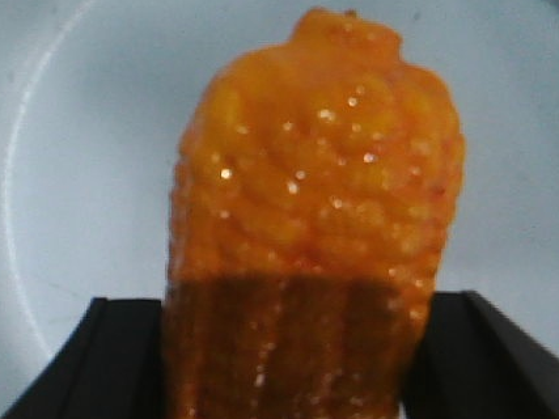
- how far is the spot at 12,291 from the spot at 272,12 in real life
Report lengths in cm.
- Around 10.4 cm, point to point.
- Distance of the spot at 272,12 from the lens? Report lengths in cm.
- Somewhere near 14.8 cm.
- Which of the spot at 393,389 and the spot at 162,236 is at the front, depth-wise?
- That's the spot at 393,389.
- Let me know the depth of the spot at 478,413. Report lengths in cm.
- It's 8.7 cm away.
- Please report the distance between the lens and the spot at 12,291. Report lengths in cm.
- Approximately 17.9 cm.
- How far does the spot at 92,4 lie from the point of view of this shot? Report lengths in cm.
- About 15.7 cm.
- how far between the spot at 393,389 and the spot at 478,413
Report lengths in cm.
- The distance is about 1.6 cm.
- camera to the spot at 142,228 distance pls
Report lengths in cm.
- Roughly 16.8 cm from the viewpoint.
